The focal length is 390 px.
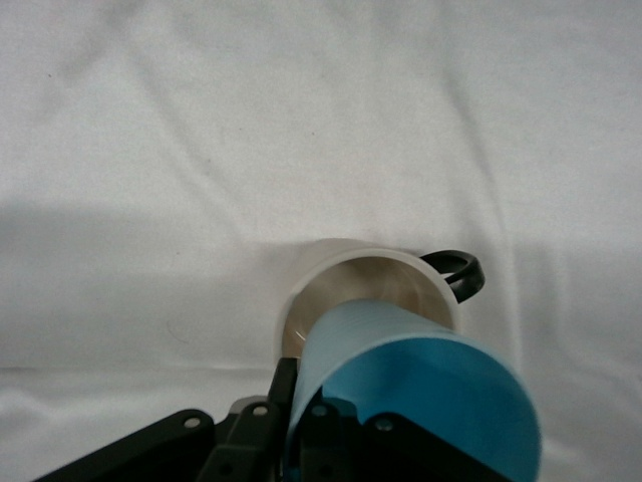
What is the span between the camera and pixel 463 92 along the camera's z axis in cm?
26.7

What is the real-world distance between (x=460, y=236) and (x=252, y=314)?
158 millimetres

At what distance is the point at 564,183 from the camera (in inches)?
11.18

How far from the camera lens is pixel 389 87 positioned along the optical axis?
26.1 cm

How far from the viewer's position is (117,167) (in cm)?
24.6

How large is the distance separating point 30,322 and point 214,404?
5.13 inches

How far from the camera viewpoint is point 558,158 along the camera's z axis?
281 millimetres

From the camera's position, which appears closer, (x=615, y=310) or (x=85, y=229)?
(x=85, y=229)

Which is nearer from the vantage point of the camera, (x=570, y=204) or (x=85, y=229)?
(x=85, y=229)

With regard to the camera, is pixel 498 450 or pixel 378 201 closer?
pixel 498 450

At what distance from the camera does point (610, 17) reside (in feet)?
0.897

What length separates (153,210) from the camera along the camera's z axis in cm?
25.1

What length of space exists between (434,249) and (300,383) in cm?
17.1

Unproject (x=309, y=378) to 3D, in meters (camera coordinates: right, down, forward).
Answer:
(-0.005, 0.046, 0.134)

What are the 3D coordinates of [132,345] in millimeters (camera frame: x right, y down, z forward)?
(-128, 67, 259)

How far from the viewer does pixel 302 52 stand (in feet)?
0.825

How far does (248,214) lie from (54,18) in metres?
0.162

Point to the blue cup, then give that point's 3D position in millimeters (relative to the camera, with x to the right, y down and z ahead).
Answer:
(421, 386), at (48, 69, 189)
